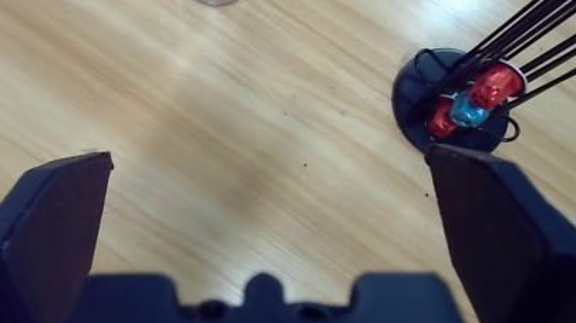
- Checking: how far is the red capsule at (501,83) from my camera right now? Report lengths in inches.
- about 11.5 inches
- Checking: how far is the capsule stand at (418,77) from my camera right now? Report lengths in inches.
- about 15.1 inches
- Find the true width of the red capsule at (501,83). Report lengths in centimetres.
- about 2.4 centimetres
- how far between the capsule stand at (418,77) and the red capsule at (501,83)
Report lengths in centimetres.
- about 10.0 centimetres
